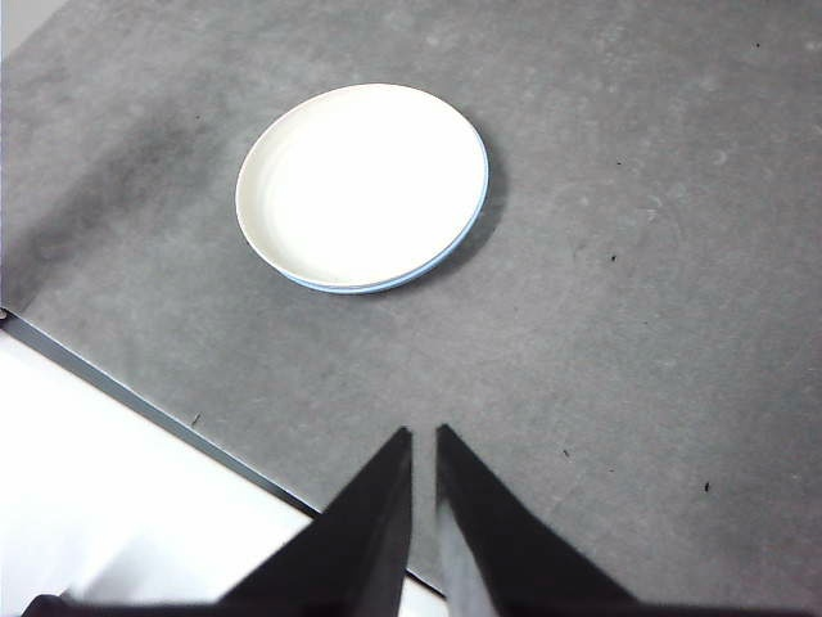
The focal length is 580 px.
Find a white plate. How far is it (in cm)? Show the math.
Position in the image: (361, 187)
Opposite edges: (278, 270), (446, 103)
Size in the image = sqrt((446 - 278)^2 + (270 - 103)^2) = 237 px
True size ≈ 19.6 cm
Distance = focal length * true size / size in the image = 580 * 19.6 / 237 = 48.0 cm
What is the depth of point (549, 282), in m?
0.425
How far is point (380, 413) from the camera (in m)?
0.406
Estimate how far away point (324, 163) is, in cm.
50.8
